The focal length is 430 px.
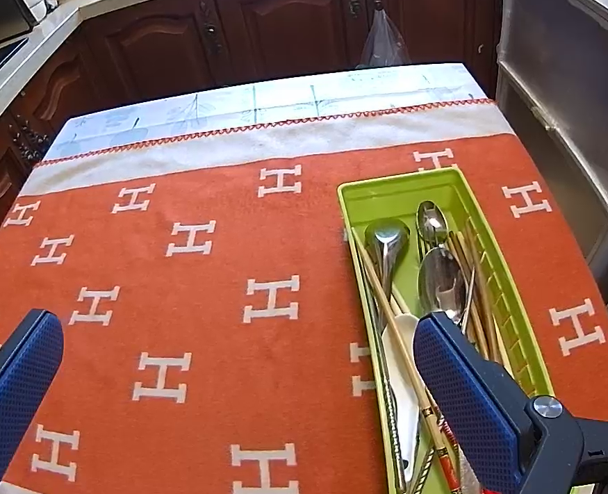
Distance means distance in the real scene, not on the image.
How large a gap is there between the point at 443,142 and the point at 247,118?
259 mm

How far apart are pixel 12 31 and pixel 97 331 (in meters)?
0.920

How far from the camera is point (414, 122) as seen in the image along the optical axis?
19.59 inches

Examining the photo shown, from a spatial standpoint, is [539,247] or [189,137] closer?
[539,247]

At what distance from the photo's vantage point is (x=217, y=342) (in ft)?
1.121

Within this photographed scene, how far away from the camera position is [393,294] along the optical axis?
345mm

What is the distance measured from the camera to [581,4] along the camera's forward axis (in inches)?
22.14

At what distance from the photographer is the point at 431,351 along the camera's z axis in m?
0.113

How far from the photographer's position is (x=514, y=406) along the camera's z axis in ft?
0.268

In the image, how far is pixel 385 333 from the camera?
313 mm

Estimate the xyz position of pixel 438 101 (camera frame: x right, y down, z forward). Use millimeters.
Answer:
(185, -188, 529)

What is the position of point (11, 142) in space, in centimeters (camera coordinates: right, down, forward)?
(-52.8, -18.0, 62.4)

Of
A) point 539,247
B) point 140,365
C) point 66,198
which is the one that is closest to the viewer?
point 140,365

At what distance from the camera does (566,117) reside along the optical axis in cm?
75.5

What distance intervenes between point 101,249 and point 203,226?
0.118 metres

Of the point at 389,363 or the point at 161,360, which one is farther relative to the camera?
the point at 161,360

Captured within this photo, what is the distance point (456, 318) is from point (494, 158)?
224 millimetres

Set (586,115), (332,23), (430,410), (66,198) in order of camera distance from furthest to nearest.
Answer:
1. (332,23)
2. (586,115)
3. (66,198)
4. (430,410)

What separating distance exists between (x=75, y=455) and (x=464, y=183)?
40.0cm

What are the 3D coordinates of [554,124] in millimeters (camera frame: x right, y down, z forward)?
(558, -244, 790)

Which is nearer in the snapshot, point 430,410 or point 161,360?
point 430,410

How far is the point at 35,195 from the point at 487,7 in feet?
3.697

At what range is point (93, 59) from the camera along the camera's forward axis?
928 mm
